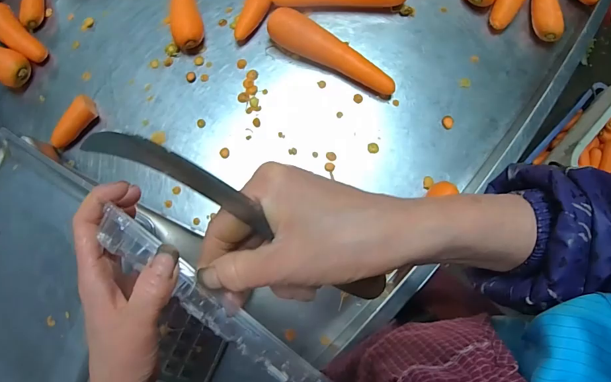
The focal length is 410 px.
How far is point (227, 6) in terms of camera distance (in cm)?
50.8

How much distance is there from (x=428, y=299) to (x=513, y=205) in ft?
0.904

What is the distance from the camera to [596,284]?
194mm

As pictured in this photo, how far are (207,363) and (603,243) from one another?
0.399m

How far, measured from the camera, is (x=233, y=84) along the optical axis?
1.625 feet

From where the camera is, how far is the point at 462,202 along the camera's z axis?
0.202 metres

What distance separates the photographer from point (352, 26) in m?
0.515

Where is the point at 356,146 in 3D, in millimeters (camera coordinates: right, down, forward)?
(62, -54, 494)

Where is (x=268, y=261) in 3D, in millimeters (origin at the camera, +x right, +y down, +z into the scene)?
(-17, 34, 192)

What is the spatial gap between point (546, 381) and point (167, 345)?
0.365 m

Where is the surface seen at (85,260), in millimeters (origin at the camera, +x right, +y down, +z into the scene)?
(-131, 41, 216)

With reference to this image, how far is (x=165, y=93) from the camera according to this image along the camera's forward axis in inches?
19.47

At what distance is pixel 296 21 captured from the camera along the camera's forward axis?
46.7cm

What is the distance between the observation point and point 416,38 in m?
0.519

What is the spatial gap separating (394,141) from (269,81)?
0.173 m

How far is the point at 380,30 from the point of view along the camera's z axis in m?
0.519
